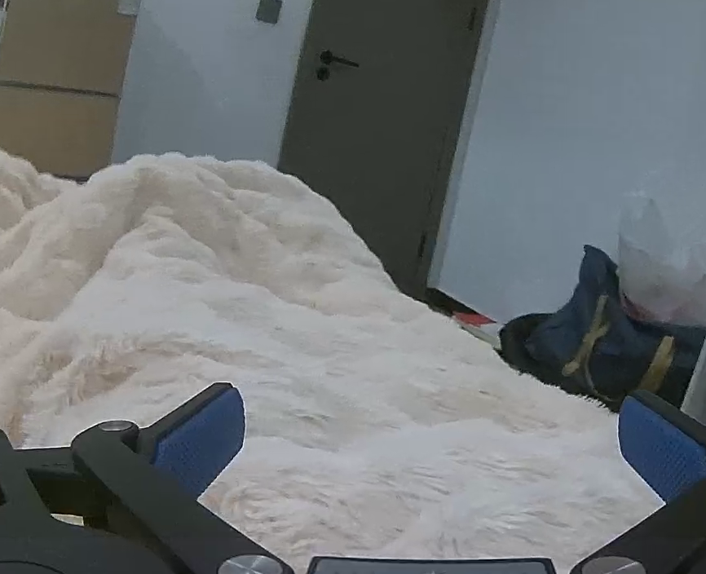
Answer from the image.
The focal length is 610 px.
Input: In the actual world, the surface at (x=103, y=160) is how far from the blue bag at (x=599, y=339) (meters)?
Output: Around 1.49 meters.
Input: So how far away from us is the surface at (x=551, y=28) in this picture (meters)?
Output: Around 2.23 meters.
